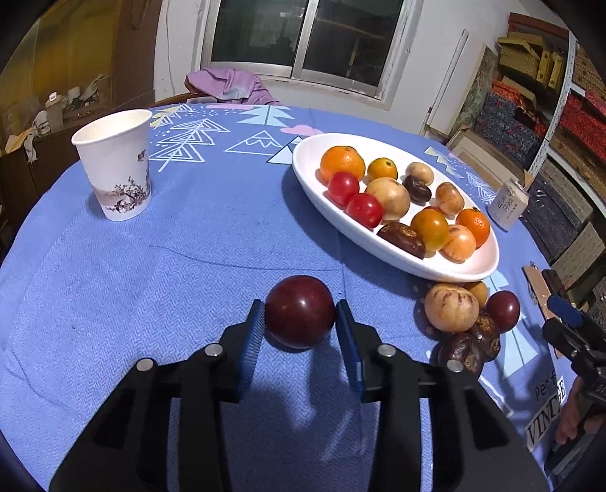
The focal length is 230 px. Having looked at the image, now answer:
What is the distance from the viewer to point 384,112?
1.17m

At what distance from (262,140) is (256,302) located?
0.27 meters

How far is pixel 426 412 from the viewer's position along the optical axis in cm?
10.3

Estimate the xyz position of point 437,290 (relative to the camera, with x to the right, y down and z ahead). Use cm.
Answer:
(9.8, 2.9, 14.3)

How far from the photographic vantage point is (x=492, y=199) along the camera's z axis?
386mm

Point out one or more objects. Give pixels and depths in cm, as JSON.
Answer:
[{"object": "dark plum", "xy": [299, 311], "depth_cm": 10.0}]

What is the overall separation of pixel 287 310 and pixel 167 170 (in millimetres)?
219

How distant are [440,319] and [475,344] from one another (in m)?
0.04

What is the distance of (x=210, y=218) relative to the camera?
0.18 metres

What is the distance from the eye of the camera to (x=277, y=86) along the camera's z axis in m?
1.04

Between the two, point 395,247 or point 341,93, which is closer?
point 395,247

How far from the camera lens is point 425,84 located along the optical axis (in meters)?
1.00

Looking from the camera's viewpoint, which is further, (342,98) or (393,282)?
(342,98)

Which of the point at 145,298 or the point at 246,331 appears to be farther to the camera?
the point at 145,298

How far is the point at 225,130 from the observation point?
0.32 meters

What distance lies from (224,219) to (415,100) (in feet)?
4.94

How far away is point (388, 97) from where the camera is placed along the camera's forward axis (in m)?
1.14

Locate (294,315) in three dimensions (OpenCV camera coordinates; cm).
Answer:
(-0.2, 2.9, 10.0)
